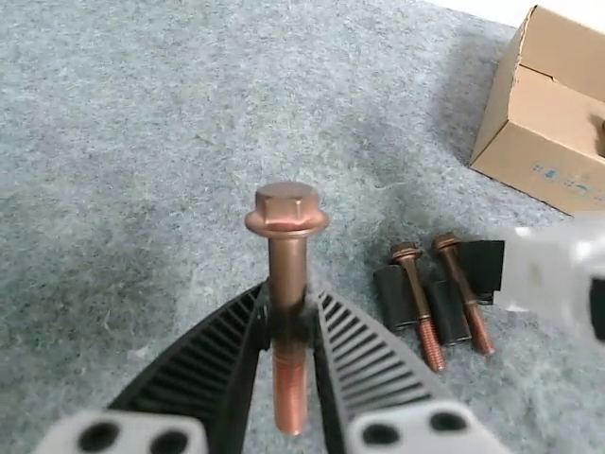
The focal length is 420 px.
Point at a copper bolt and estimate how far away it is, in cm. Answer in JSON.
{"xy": [404, 253], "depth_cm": 24.8}
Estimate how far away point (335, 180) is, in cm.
28.2
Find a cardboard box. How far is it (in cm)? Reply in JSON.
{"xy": [541, 139], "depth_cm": 26.6}
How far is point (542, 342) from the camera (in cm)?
24.8
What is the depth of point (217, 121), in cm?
29.0
